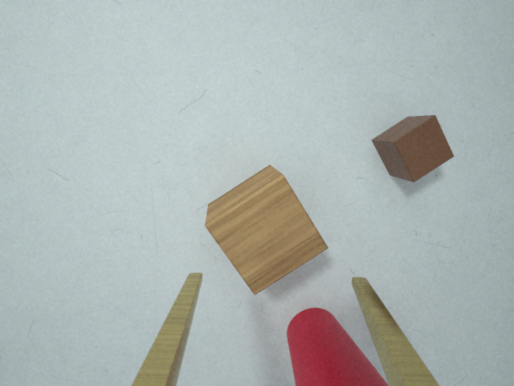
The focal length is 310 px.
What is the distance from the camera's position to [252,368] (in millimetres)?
276

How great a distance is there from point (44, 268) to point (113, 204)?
0.239 feet

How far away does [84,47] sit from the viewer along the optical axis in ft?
0.688

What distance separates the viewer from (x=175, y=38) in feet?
0.705

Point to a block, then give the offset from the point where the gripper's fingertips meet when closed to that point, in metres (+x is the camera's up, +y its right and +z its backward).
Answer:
(263,229), offset (0.017, -0.005, -0.048)

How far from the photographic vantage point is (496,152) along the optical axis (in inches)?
10.25

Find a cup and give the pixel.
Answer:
(327, 353)

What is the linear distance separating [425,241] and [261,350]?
171 mm

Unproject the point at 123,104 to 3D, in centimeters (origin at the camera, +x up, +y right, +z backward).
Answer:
(6.2, -9.4, -22.0)

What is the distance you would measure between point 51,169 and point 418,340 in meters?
0.342

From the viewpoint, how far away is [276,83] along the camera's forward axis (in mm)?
229

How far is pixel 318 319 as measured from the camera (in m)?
0.251

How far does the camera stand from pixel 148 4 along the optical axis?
20.9 cm

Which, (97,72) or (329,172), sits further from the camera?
(329,172)

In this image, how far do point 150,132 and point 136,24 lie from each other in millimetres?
72

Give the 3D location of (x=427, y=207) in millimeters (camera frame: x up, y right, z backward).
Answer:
(-13, 144, -264)

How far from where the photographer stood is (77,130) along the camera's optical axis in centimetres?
22.0

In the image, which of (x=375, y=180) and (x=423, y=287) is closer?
(x=375, y=180)
